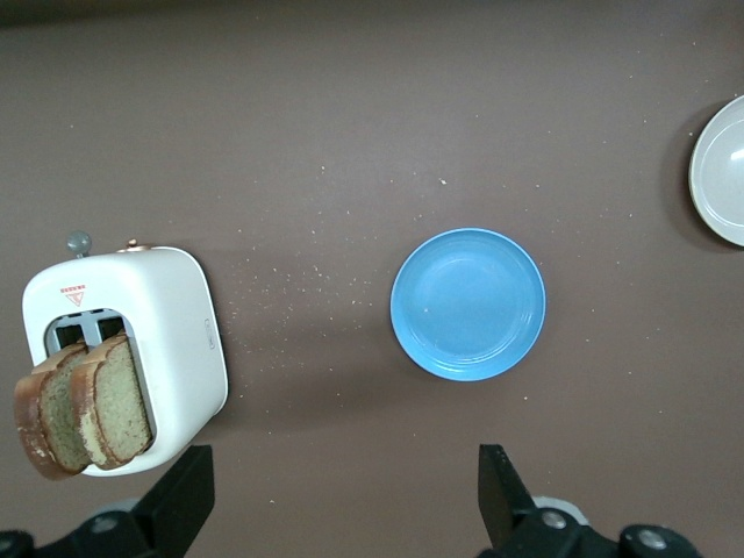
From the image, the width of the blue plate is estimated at 0.197 meters.
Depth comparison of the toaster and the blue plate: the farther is the blue plate.
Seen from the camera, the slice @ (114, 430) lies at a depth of 0.388 meters.
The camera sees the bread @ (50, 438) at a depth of 0.372 meters.
